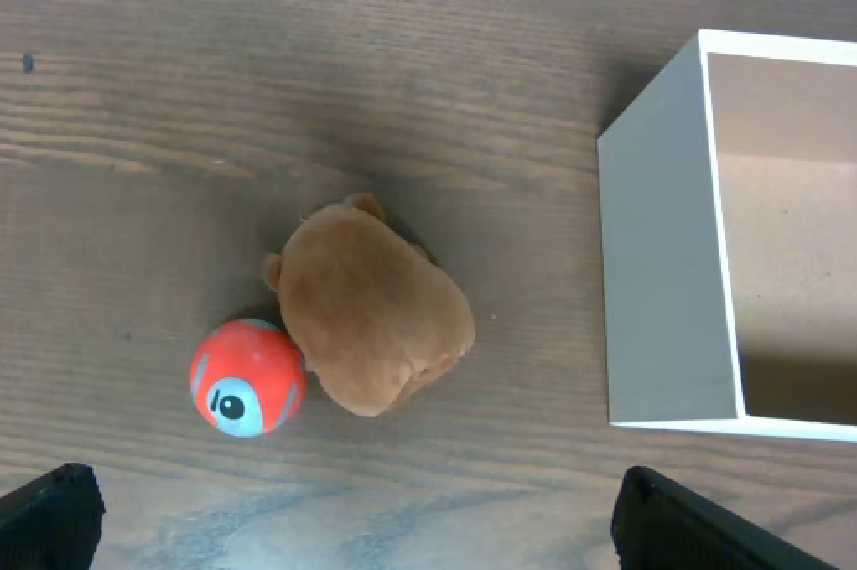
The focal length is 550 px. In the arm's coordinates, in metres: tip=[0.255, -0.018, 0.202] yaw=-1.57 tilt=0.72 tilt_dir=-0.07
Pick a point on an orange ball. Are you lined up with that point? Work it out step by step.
Orange ball: at (247, 369)
Going straight down, the gripper lands at: (322, 463)
Gap right in the image ≈ -0.037 m
Gap up in the image ≈ 0.043 m
Image right, in the arm's axes = (cos(yaw), sin(yaw)) = (cos(-1.57), sin(-1.57)) = (0.001, -1.000)
Image up, in the arm's axes = (-sin(yaw), cos(yaw)) = (1.000, 0.001)
Move = gap right * image right + gap up * image up = -0.037 * (0.001, -1.000) + 0.043 * (1.000, 0.001) = (0.043, 0.037) m
New position = tip + move = (0.255, -0.018) + (0.043, 0.037) = (0.298, 0.019) m
Length of the move = sqrt(0.043^2 + 0.037^2) = 0.057 m
Lined up (within 0.02 m)? 0.057 >= 0.02, so no
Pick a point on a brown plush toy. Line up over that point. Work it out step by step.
Brown plush toy: at (376, 316)
Going straight down, the gripper lands at: (322, 463)
Gap right in the image ≈ 0.020 m
Gap up in the image ≈ 0.063 m
Image right, in the arm's axes = (cos(yaw), sin(yaw)) = (cos(-1.57), sin(-1.57)) = (0.001, -1.000)
Image up, in the arm's axes = (-sin(yaw), cos(yaw)) = (1.000, 0.001)
Move = gap right * image right + gap up * image up = 0.020 * (0.001, -1.000) + 0.063 * (1.000, 0.001) = (0.063, -0.020) m
New position = tip + move = (0.255, -0.018) + (0.063, -0.020) = (0.318, -0.038) m
Length of the move = sqrt(0.063^2 + (-0.020)^2) = 0.066 m
Already lined up (within 0.02 m)? 0.066 >= 0.02, so no
